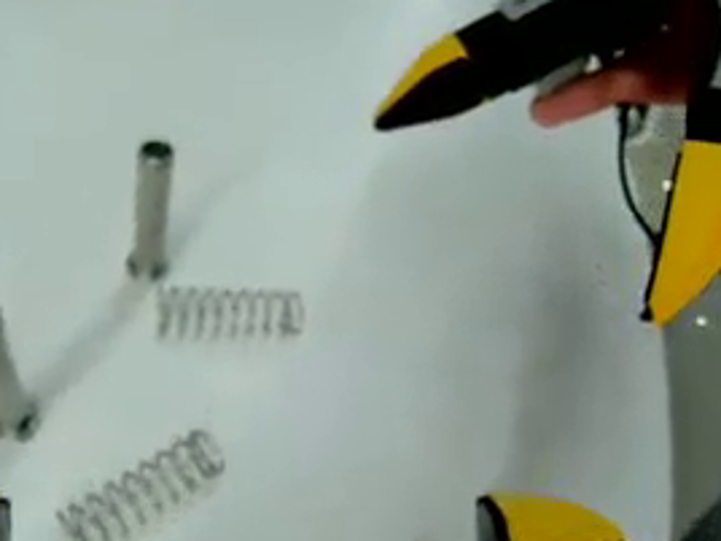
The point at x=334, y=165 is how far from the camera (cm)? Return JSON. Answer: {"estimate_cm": 28.4}
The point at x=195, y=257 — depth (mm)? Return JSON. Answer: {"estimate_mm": 218}
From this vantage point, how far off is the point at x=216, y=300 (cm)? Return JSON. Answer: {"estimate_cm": 20.7}
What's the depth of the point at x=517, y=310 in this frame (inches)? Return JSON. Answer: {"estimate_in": 10.1}
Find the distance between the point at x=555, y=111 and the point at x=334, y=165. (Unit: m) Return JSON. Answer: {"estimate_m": 0.114}
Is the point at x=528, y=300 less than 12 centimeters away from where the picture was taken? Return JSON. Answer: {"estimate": false}
